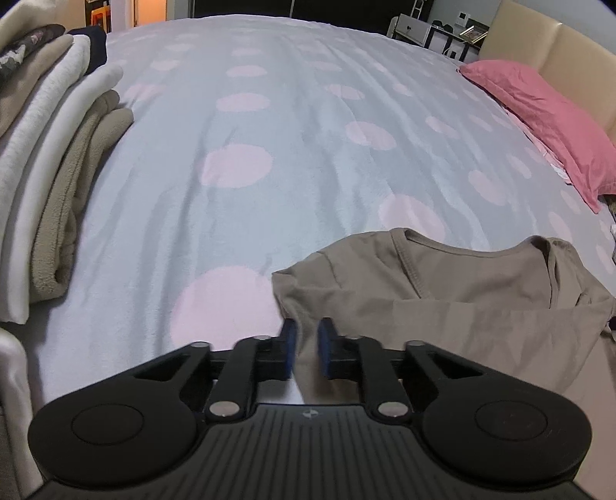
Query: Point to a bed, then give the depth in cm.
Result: (308, 127), 33 centimetres
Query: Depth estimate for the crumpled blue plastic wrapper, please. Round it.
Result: No crumpled blue plastic wrapper in view.
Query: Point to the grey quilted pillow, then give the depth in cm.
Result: Can't see any grey quilted pillow.
